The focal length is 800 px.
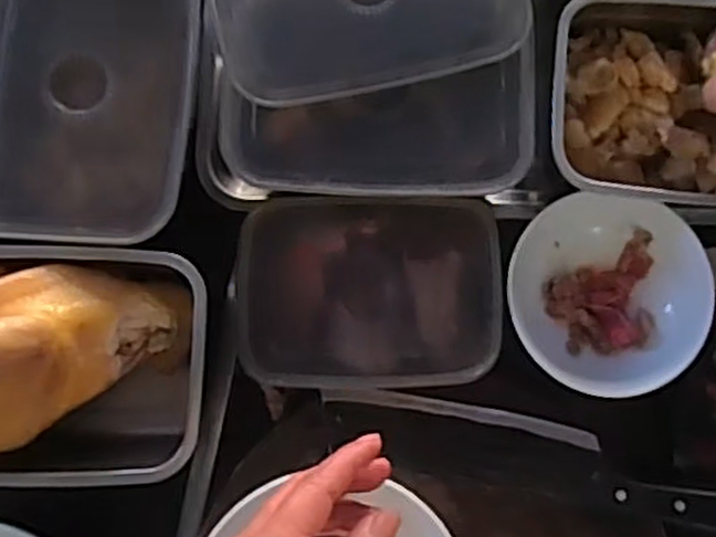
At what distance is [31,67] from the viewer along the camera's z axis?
0.56 metres

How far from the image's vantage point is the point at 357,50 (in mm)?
534

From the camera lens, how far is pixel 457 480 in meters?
0.59

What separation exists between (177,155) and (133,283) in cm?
9.6

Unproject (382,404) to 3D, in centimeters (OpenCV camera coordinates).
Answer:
(2.0, 9.5, 59.0)

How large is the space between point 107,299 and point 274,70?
0.19 meters

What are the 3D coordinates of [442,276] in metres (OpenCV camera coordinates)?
(0.063, 0.004, 0.586)

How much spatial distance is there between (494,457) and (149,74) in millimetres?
368

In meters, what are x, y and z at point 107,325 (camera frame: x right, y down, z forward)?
(-0.165, 0.035, 0.557)

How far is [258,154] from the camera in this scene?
0.55 m

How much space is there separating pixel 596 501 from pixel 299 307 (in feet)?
0.82

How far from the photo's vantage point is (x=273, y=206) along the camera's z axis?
586mm

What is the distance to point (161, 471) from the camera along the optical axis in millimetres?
545

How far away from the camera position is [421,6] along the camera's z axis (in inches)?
21.03

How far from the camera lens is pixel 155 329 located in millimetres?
586

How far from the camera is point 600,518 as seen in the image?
1.890 feet

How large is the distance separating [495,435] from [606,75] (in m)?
0.27

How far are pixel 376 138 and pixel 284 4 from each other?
0.11 m
